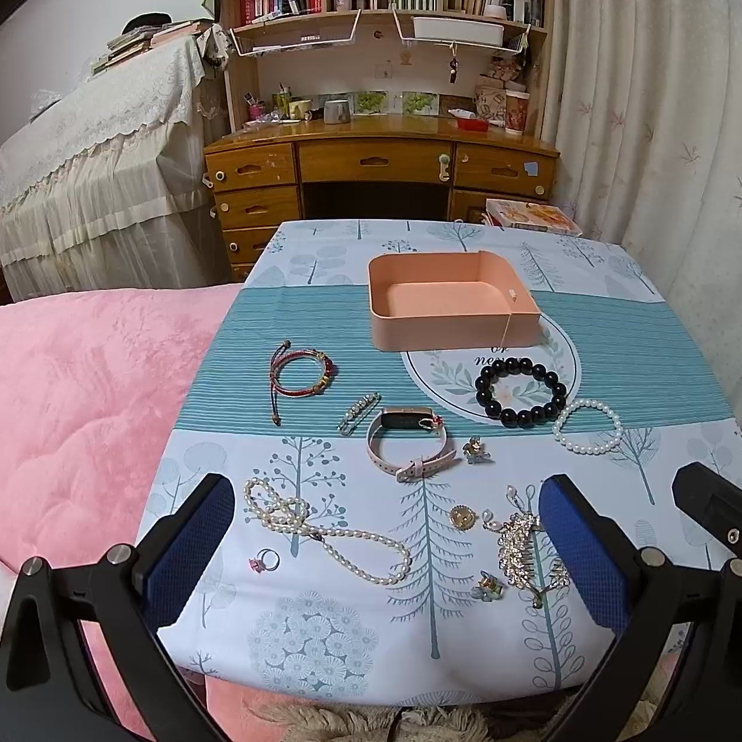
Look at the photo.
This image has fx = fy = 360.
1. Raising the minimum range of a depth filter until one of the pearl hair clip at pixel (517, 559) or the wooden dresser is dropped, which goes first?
the pearl hair clip
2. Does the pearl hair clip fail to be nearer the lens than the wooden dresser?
no
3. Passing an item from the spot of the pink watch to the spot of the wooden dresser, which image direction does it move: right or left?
left
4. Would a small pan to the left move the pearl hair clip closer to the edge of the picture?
yes
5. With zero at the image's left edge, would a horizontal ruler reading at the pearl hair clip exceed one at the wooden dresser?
yes
